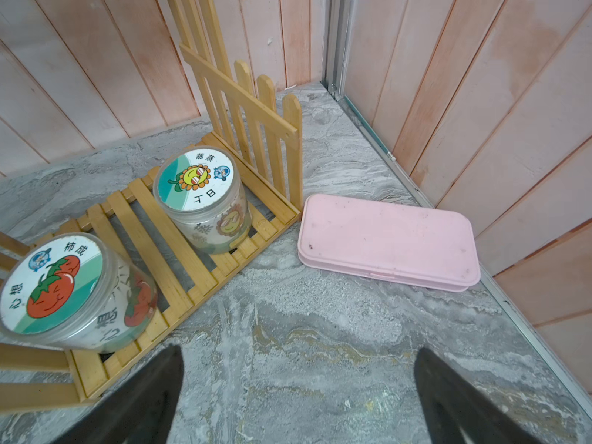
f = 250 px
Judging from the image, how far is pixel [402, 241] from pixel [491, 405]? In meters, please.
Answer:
0.241 m
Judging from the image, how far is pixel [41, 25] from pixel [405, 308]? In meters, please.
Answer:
0.562 m
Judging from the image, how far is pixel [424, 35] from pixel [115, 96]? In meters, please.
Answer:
0.474 m
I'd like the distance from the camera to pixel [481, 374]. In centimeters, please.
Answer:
25.1 cm
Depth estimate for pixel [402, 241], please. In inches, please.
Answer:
11.5 in
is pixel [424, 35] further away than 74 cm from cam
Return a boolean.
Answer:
false
